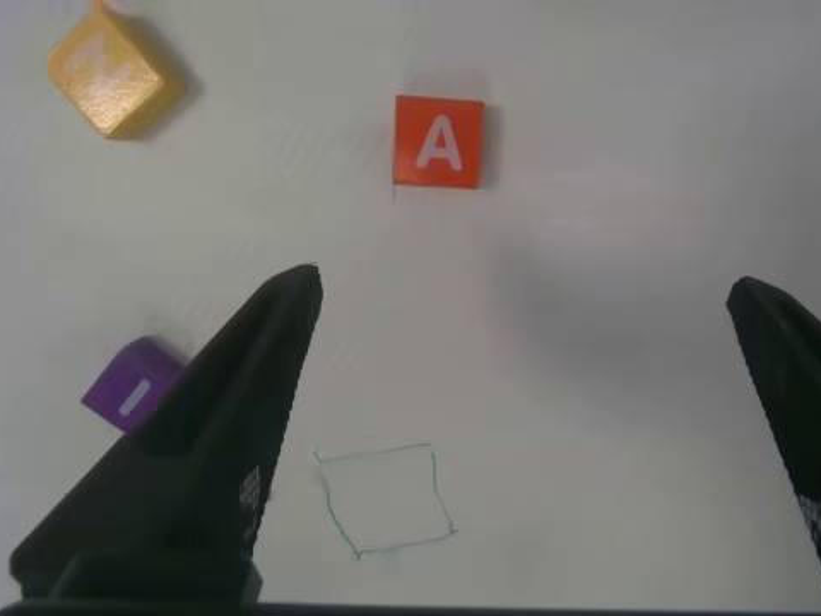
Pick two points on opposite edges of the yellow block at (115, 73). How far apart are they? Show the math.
Actual span ≈ 3.1 cm
Edge pixels: (80, 109), (146, 43)
Span in pixels = √((146 − 80)² + (109 − 43)²) = 93 px
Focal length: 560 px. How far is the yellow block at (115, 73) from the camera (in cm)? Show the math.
Depth = focal length × actual span / span in pixels = 560 × 3.1 / 93 = 18.7 cm
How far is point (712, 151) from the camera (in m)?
0.212
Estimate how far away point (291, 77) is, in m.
0.197
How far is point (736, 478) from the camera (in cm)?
24.8
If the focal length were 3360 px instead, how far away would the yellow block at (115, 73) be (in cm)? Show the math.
Depth = focal length × actual span / span in pixels = 3360 × 3.1 / 93 = 112.0 cm
